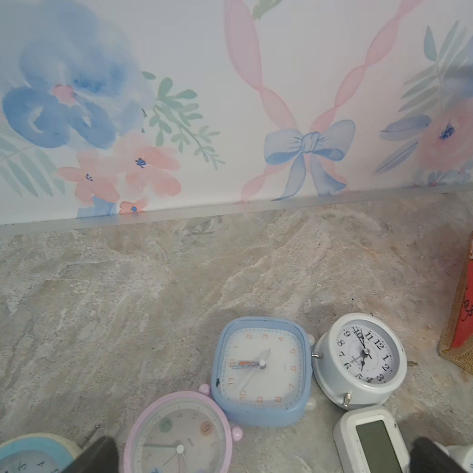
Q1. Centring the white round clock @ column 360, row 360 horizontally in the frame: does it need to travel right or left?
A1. left

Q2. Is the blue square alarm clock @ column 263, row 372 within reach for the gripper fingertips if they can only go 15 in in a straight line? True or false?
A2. true

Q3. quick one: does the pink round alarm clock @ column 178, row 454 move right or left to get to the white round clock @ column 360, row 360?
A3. right

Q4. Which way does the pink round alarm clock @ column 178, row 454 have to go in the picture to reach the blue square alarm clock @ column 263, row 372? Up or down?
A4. up

